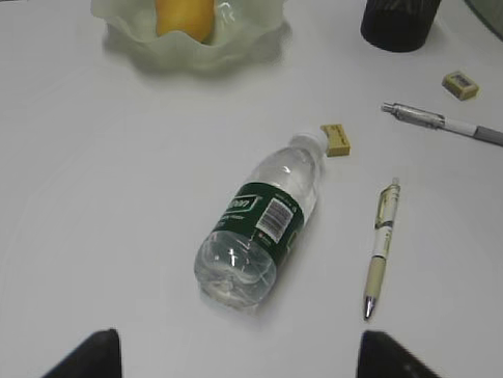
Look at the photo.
<question>Tell me if the bottle would slide into a 1.1 in opening without touching the sides. Format: JSON</question>
<answer>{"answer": false}</answer>
